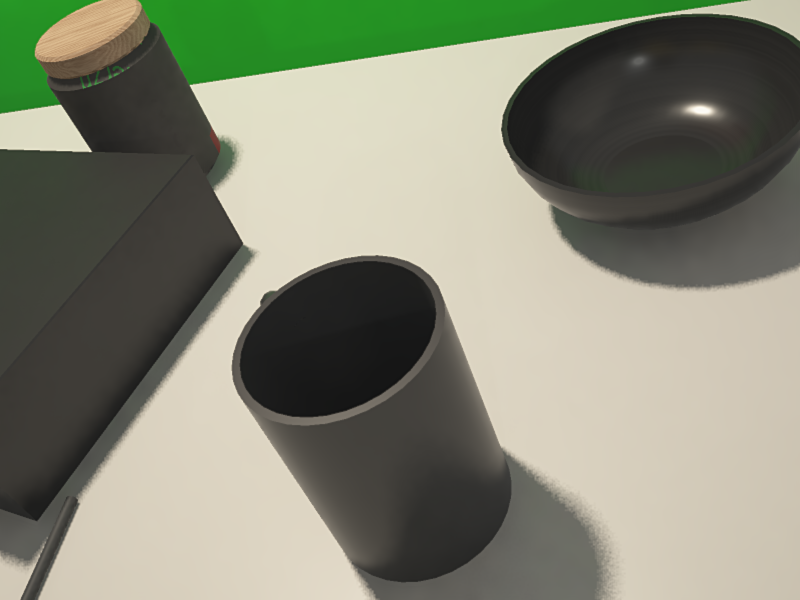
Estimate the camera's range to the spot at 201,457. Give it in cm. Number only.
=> 42.3
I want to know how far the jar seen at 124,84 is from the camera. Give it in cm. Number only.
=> 53.6
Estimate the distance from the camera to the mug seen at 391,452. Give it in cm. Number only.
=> 29.1
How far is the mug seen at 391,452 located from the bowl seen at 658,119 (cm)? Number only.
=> 28.4
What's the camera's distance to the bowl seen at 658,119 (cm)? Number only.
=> 48.8
